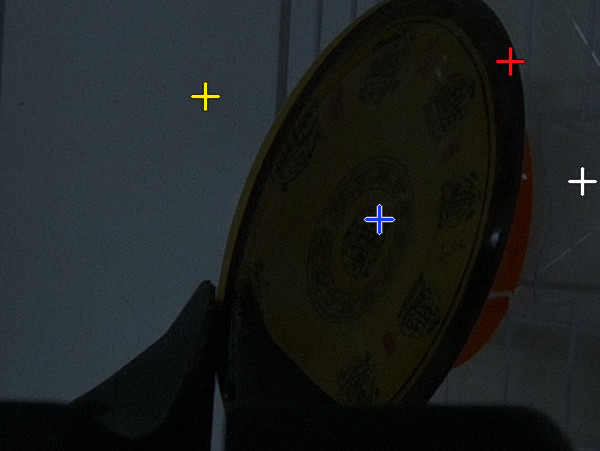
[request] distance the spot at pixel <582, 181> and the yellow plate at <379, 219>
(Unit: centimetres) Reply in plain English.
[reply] Looks like 18.7 centimetres.
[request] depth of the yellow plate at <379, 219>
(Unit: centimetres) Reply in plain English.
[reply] Estimated at 20.6 centimetres.
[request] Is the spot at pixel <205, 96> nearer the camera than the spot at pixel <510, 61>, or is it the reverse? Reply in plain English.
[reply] I'd say the spot at pixel <510, 61>.
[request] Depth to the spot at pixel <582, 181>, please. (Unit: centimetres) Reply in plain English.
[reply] Roughly 34.1 centimetres from the viewpoint.
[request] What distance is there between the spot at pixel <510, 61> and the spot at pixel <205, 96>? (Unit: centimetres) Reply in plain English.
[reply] Approximately 29.8 centimetres.
